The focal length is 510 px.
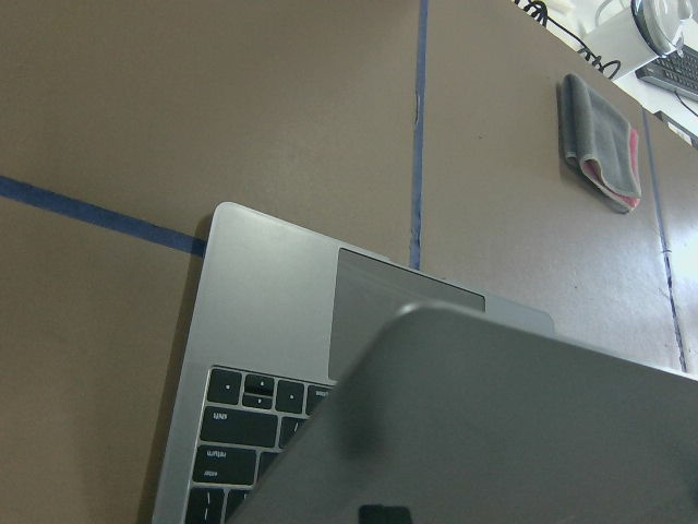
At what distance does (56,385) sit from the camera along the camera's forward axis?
227 mm

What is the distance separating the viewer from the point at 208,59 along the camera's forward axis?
1.053 ft

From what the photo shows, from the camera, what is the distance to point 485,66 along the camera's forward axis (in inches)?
19.85

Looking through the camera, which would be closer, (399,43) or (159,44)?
(159,44)

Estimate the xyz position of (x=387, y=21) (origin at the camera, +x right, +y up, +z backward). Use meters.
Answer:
(0.033, 0.209, -0.435)

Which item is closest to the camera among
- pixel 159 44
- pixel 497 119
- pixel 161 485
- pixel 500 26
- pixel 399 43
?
pixel 161 485

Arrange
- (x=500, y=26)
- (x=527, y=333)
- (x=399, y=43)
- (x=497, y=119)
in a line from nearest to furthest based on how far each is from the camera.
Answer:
(x=527, y=333) < (x=399, y=43) < (x=497, y=119) < (x=500, y=26)

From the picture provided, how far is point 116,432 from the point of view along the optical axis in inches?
9.26

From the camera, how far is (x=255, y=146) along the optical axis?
0.323 m

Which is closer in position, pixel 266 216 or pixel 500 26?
pixel 266 216

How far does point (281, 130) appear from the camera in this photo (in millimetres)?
339

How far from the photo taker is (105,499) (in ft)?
0.740

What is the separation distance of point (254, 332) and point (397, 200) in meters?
0.161

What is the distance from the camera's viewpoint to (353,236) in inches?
13.70

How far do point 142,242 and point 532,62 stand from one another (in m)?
0.480

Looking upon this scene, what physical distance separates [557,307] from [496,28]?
0.300 meters

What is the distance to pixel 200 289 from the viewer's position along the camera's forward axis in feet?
0.879

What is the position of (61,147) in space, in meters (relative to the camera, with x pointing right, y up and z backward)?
(-0.146, 0.059, -0.256)

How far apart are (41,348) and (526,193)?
41.4cm

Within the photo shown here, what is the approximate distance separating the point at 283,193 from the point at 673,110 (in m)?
1.052

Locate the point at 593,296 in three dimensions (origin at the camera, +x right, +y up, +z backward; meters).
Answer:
(0.242, -0.031, -0.503)

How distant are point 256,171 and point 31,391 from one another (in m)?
0.170

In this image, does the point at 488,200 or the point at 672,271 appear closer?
the point at 488,200
